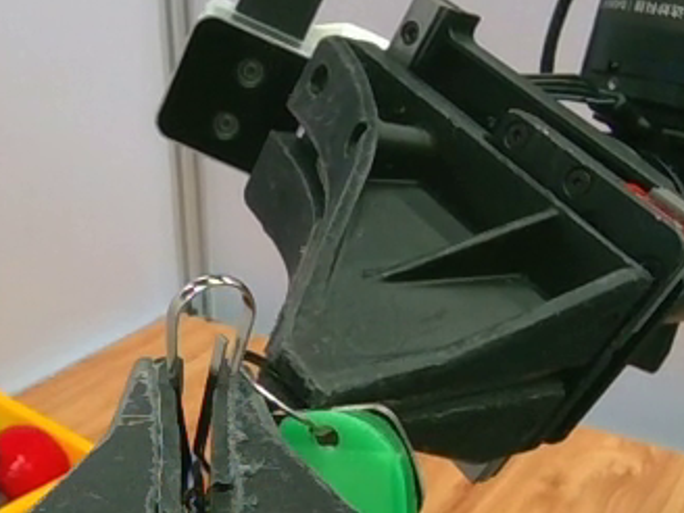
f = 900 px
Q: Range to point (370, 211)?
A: 18.8 cm.
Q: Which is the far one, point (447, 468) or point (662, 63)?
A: Point (447, 468).
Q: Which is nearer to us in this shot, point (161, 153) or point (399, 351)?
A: Point (399, 351).
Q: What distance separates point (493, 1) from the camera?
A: 85.6 cm.
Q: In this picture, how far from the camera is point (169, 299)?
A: 111.5 cm.
